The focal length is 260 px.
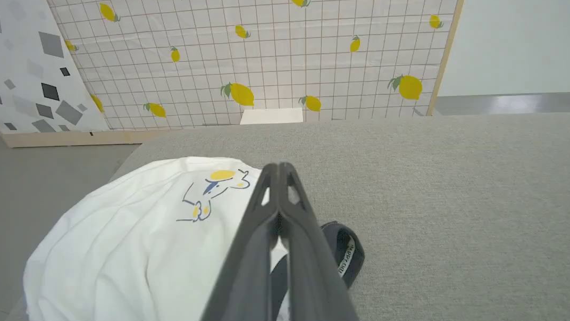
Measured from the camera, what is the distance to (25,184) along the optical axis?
91.3 cm

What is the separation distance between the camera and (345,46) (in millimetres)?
831

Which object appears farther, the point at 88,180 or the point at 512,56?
the point at 512,56

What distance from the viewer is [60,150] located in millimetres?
1071

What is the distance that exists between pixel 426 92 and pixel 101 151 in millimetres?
1292

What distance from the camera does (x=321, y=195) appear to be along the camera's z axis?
0.304 meters

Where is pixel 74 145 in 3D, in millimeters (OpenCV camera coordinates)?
(-931, -66, 1081)

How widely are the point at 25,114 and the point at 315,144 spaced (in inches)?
49.80

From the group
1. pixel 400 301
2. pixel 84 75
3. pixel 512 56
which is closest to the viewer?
pixel 400 301

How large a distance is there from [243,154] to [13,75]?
1112 millimetres

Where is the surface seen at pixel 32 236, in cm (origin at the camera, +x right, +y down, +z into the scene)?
(-77.9, 23.7, 73.8)

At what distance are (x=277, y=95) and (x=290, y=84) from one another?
60 mm

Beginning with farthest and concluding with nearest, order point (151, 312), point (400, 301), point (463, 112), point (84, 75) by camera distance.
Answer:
point (463, 112), point (84, 75), point (400, 301), point (151, 312)

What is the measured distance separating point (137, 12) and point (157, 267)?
869 millimetres

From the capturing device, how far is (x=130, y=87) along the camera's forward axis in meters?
0.914

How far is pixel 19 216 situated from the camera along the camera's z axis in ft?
2.613

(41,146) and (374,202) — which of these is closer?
(374,202)

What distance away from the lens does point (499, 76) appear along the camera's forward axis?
3.550 feet

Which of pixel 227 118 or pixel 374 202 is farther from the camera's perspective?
pixel 227 118

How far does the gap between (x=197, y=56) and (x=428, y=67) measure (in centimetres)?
76.6

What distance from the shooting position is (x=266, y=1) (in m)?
0.753

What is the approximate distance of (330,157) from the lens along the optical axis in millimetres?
363

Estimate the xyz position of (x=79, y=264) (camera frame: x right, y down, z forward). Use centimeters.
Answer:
(-16.6, 8.4, 19.8)
